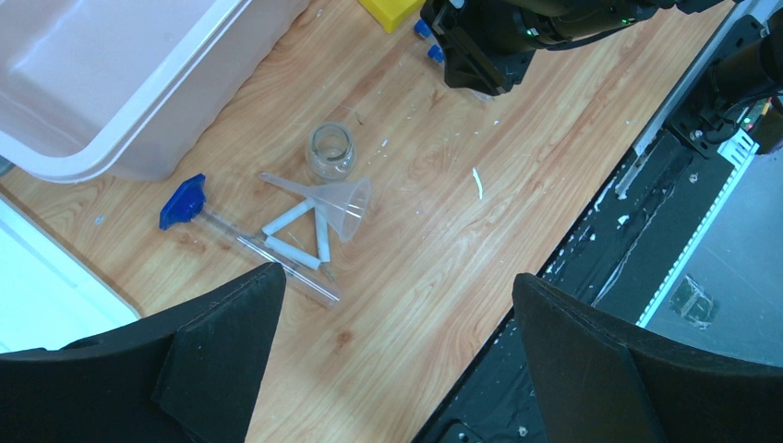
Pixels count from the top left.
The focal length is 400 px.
the funnel @ (341, 198) left or right of hand: left
remaining stroke from the fingertips to the funnel @ (341, 198): 0.162 m
